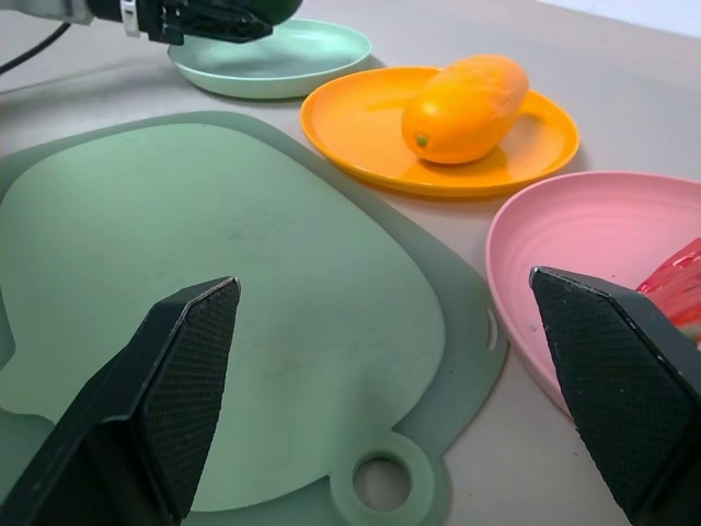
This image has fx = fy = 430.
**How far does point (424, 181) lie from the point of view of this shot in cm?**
26.3 cm

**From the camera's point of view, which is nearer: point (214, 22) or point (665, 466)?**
Point (665, 466)

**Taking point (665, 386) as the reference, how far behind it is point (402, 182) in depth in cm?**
18.4 cm

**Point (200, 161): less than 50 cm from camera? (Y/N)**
Y

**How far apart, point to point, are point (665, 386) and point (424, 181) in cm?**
21.3 cm

